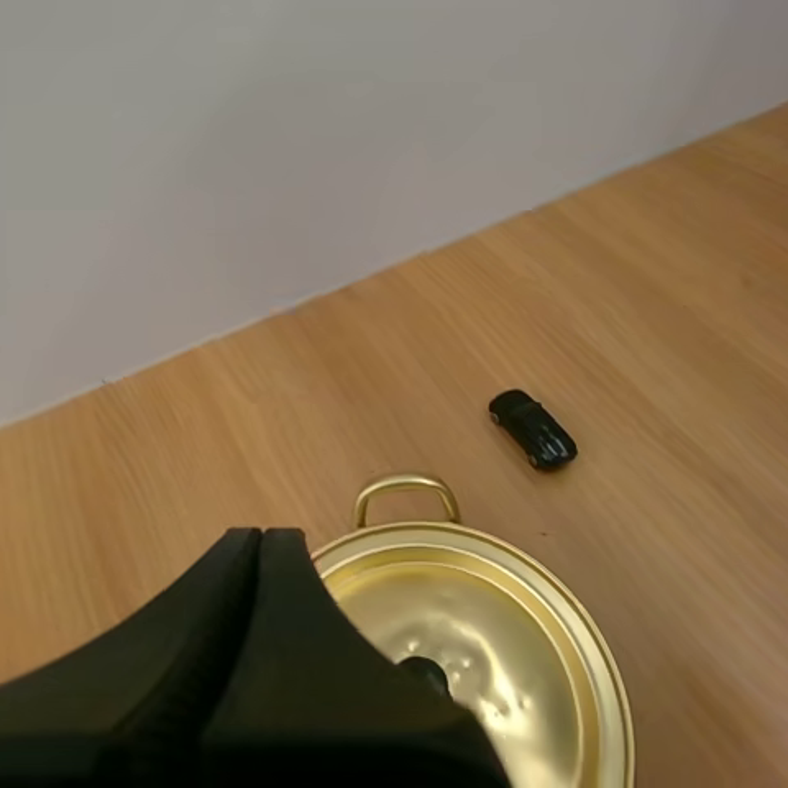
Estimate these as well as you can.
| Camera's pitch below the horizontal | 52 deg |
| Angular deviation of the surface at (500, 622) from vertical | 87 deg |
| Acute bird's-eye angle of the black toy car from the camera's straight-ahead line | 26 deg |
